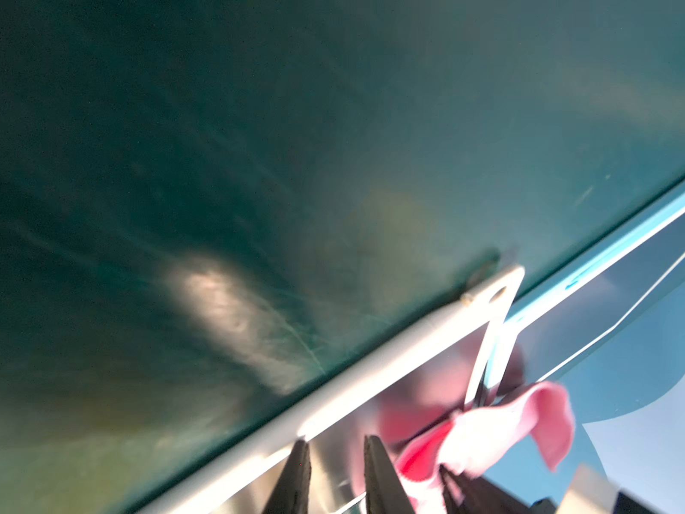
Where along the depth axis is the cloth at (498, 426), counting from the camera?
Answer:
Looks like 227 mm.
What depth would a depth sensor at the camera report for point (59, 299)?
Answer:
The depth is 37 mm.
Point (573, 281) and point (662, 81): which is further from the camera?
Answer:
Point (573, 281), it's more distant.
